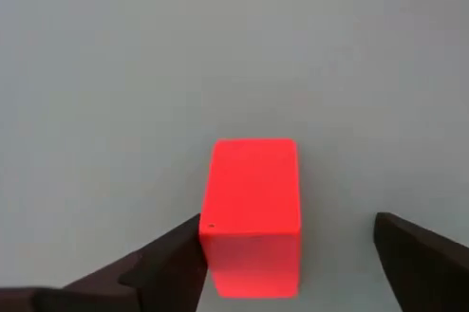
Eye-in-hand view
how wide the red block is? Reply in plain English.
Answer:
2.7 centimeters or so.
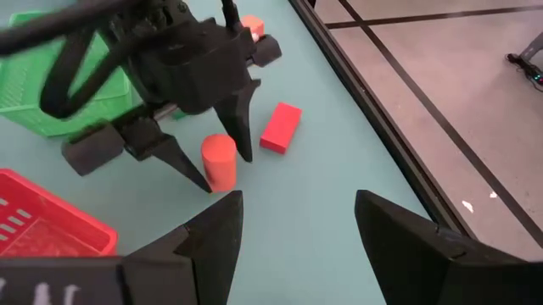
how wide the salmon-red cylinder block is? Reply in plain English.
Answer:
2.7 centimeters or so.
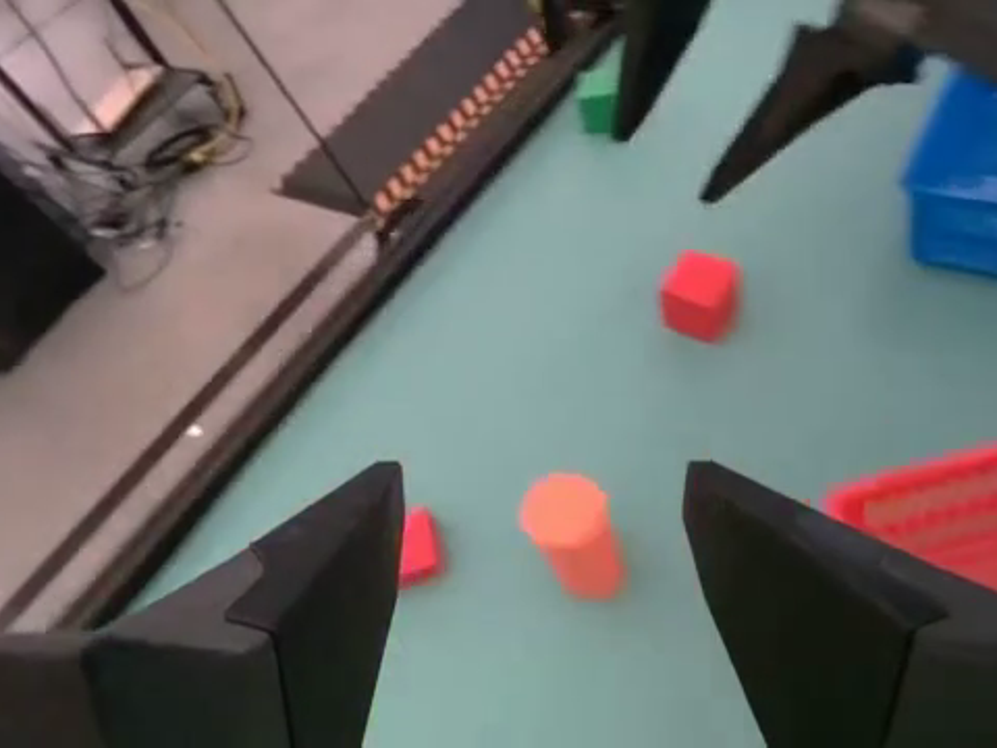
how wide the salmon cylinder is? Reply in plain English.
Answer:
3.1 centimeters or so.
